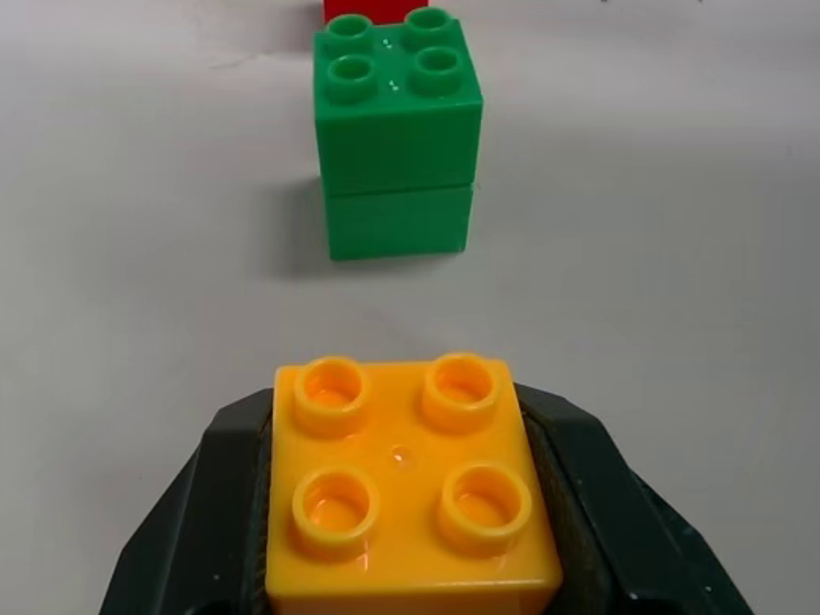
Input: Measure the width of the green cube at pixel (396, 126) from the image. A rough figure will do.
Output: about 3 cm
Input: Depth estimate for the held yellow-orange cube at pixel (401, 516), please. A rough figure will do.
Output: about 7 cm
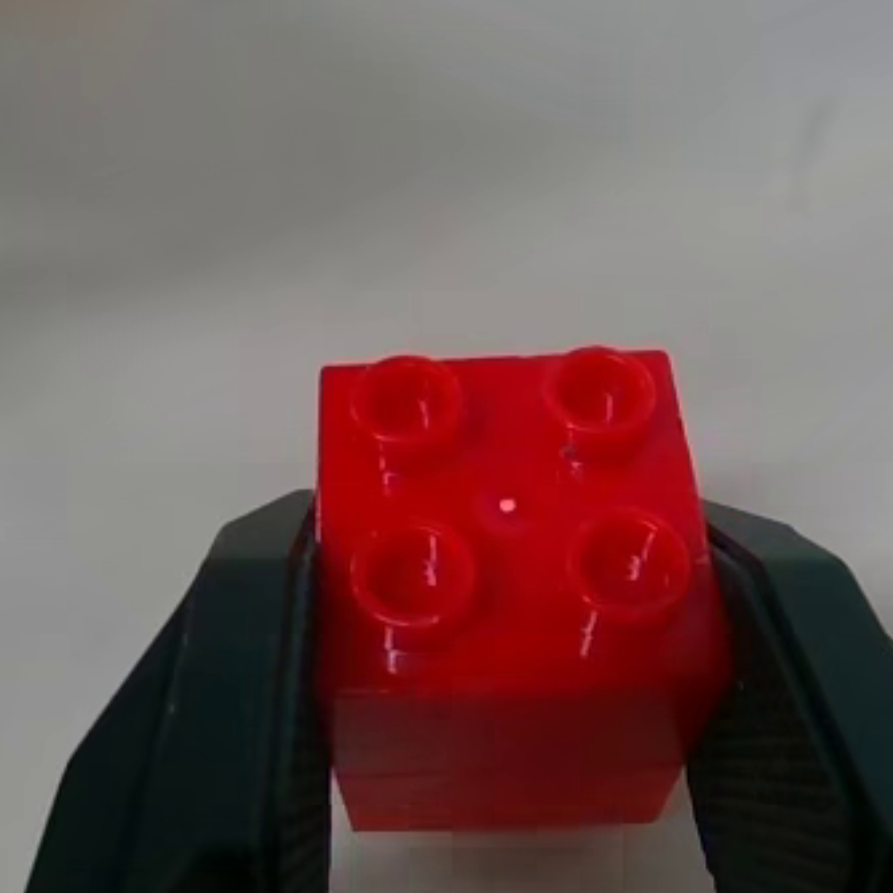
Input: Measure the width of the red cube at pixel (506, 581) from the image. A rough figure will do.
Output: about 3 cm
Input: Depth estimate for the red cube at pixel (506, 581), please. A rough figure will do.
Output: about 8 cm
